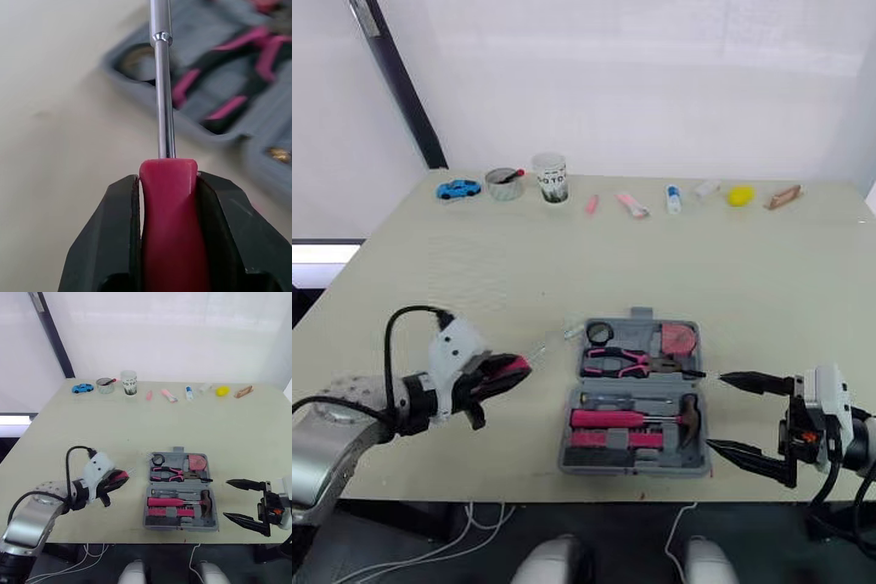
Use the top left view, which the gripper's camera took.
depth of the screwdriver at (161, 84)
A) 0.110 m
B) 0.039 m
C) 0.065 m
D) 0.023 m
A
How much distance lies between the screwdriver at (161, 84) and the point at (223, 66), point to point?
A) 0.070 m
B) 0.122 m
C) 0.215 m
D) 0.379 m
B
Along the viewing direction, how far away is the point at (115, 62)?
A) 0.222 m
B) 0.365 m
A
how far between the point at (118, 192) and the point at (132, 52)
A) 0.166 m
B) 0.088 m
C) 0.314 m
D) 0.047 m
A
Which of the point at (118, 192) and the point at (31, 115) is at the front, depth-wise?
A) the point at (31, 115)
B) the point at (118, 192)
B
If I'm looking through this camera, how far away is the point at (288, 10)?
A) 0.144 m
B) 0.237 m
B
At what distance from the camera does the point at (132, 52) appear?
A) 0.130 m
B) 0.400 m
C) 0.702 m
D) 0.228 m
D
